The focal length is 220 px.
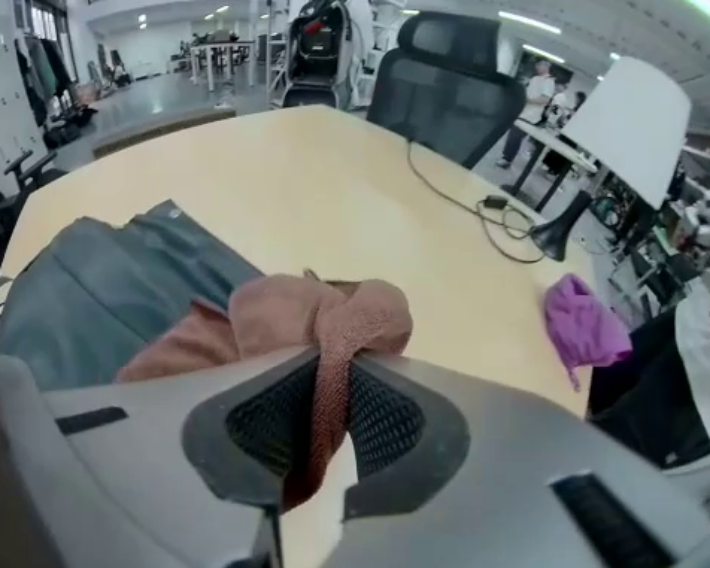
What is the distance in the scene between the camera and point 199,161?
0.360 m

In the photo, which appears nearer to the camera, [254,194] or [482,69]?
[254,194]

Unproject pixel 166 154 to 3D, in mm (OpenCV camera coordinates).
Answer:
(-435, -284, 358)

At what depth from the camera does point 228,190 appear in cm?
32.4

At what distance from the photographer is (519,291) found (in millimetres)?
319

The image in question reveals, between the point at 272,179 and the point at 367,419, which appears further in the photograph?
the point at 272,179

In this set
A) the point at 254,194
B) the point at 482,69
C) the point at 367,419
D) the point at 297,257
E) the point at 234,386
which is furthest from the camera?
the point at 482,69

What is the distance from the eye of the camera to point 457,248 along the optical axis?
13.52 inches

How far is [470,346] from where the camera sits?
0.255 meters

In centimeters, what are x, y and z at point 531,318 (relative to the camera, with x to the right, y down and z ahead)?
(25.8, 5.8, 29.4)

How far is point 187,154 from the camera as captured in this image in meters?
0.369

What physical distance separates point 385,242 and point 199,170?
0.383 meters

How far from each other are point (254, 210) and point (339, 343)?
284 millimetres

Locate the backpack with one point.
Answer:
[115, 284]

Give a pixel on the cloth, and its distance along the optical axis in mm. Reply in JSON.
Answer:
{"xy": [325, 357], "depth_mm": 103}

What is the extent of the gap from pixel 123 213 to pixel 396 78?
85.1cm

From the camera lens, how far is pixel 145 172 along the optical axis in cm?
31.3

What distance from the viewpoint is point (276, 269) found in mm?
259

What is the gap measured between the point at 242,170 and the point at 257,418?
0.434m
